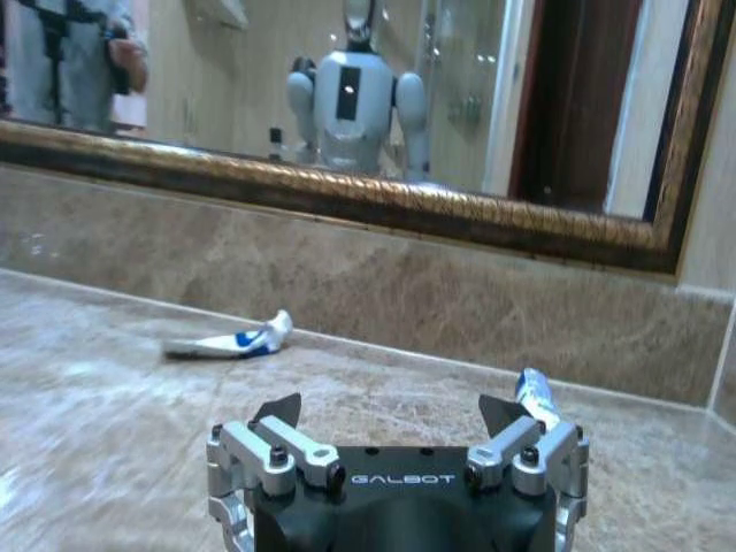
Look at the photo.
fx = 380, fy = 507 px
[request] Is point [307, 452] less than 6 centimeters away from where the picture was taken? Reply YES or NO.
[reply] NO
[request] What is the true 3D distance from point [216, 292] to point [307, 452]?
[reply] Somewhere around 48.4 centimeters.
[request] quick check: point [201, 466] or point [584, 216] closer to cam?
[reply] It looks like point [201, 466] is nearer.
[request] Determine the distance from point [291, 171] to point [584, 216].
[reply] Somewhere around 38.8 centimeters.
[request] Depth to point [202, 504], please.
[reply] It's about 26.1 centimeters away.
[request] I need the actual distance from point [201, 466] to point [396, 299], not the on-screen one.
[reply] Roughly 30.8 centimeters.
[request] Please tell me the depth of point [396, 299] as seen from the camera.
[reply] Estimated at 53.6 centimeters.
